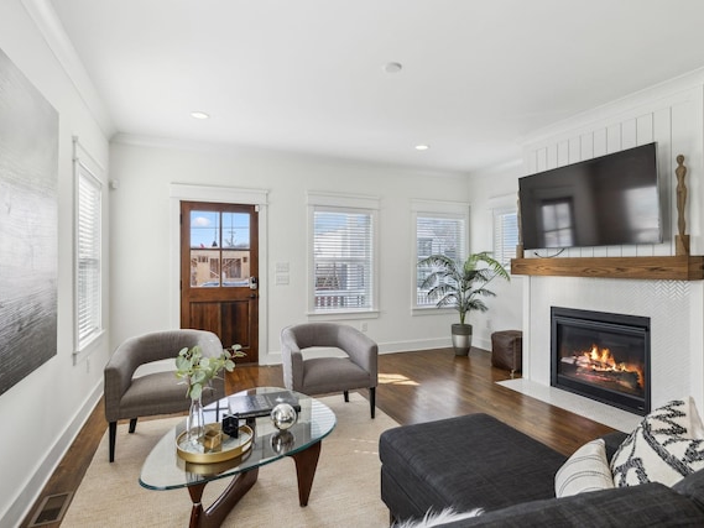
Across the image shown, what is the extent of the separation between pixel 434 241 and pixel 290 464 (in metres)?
4.25

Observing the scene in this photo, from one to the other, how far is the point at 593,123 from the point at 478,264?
2.74 metres

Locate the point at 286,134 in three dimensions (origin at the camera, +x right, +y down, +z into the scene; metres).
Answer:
(-0.70, -1.39, 4.47)

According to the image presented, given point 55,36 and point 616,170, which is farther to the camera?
point 616,170

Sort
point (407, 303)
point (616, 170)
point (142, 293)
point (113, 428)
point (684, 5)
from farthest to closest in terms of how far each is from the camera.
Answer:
point (407, 303) > point (142, 293) > point (616, 170) > point (113, 428) > point (684, 5)

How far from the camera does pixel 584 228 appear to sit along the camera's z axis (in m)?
3.63

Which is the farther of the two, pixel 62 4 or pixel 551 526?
pixel 62 4

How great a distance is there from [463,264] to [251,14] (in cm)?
470

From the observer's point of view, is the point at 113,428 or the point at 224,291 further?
the point at 224,291

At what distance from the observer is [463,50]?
2.69m

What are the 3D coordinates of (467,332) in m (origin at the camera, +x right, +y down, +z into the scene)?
(1.56, 0.92, 5.63)

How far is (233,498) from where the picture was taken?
2.08 meters

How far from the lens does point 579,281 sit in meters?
3.88

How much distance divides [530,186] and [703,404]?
2271 mm

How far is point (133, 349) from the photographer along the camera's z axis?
119 inches

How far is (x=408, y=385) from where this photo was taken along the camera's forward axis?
431 centimetres

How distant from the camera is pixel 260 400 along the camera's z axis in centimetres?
251

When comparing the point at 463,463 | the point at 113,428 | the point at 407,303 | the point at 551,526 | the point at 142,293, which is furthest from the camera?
the point at 407,303

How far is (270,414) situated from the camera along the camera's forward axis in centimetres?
230

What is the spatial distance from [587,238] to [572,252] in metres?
0.34

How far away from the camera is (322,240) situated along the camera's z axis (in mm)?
5502

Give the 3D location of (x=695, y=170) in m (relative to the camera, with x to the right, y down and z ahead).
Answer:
(2.47, -0.67, 2.96)

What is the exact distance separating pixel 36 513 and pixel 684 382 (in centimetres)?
417
